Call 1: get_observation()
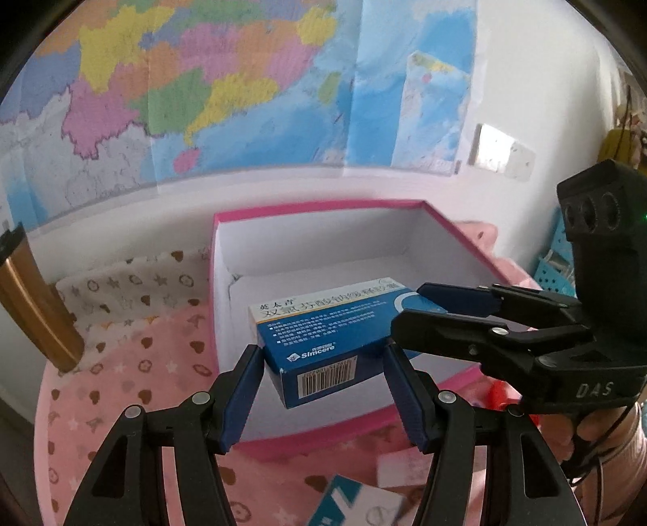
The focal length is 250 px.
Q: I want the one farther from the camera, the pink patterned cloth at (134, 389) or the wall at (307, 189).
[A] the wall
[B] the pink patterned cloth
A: A
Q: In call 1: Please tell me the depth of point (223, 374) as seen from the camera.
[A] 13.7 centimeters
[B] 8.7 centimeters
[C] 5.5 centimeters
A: B
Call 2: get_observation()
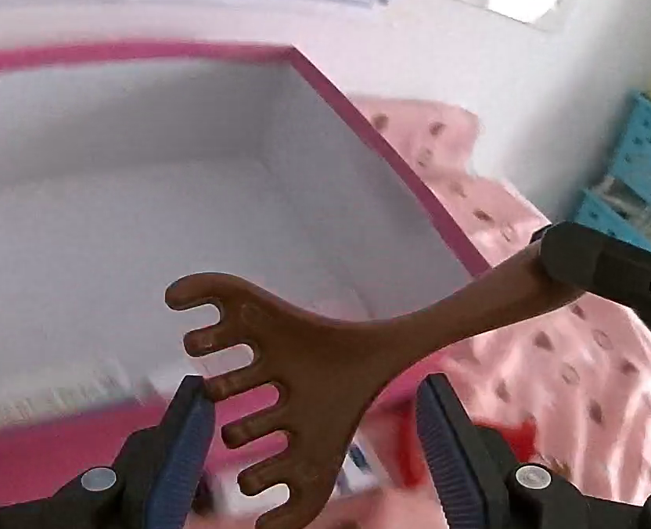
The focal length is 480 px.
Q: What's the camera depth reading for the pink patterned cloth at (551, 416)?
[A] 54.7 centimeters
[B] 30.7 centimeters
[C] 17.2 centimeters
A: B
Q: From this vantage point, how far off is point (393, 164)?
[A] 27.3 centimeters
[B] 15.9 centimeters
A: A
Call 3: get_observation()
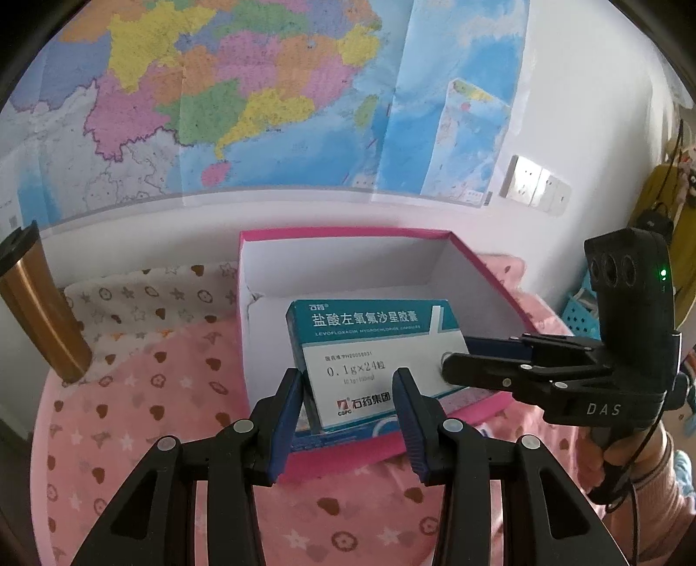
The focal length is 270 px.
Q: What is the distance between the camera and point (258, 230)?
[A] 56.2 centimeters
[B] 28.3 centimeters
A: B
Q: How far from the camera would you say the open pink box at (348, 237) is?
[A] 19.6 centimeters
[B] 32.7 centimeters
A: B
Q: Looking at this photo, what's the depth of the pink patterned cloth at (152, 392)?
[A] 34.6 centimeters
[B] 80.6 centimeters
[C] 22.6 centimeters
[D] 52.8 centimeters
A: C
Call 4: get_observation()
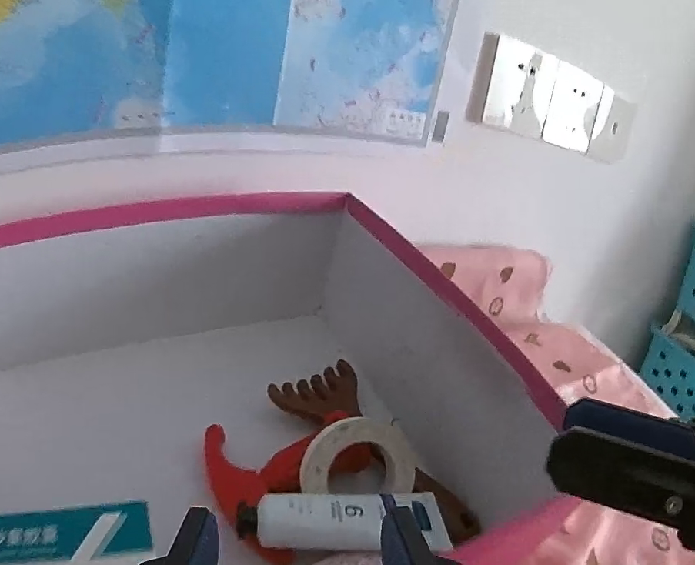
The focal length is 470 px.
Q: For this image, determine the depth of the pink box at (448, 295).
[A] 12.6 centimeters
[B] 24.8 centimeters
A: B
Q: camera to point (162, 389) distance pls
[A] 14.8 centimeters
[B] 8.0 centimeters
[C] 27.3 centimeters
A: C
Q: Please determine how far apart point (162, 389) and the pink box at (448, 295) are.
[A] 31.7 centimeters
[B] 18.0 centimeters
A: B
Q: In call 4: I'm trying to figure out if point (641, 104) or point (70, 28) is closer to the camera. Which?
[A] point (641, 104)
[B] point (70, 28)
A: B
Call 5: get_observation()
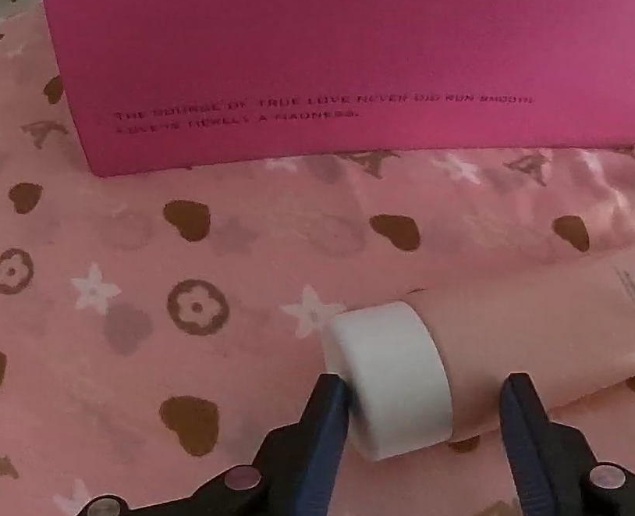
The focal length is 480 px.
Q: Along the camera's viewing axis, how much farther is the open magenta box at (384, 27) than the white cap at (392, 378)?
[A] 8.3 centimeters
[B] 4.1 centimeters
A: B
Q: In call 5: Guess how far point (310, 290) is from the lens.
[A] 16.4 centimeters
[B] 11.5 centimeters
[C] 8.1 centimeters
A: A
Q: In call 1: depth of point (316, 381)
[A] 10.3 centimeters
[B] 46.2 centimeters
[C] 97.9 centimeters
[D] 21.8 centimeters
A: A
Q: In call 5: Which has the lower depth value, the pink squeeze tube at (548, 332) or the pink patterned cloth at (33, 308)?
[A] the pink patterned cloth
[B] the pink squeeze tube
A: B
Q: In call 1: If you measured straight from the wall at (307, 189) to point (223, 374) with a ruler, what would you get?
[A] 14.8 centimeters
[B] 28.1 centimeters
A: B
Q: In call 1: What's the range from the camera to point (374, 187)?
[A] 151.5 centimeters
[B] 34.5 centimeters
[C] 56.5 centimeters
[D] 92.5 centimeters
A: B
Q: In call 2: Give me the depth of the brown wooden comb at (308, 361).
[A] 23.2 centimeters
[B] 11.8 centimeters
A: B
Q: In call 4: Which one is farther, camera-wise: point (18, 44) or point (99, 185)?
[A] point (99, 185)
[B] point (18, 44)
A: A
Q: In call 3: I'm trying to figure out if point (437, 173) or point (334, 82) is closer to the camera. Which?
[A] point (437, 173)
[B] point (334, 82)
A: B
